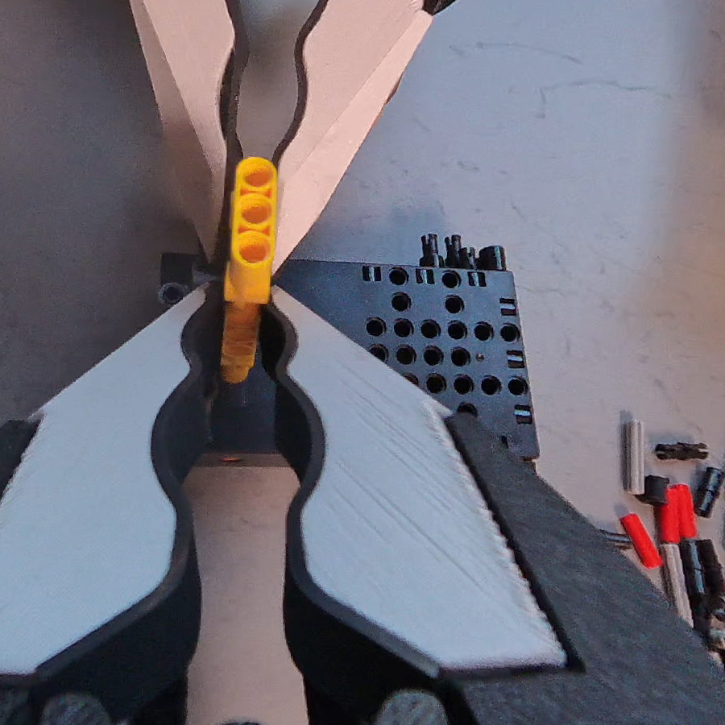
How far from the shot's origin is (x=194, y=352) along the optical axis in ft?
0.370

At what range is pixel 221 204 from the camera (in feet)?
0.466

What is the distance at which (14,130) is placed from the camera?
0.195 m

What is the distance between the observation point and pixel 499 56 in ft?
0.865

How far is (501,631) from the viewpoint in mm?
71

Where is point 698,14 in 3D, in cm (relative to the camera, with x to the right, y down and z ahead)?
(13.4, -14.8, 30.2)

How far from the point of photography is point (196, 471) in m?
0.182

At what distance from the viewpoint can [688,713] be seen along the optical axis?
0.220ft

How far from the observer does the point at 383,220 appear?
0.226 meters

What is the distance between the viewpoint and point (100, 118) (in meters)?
0.205
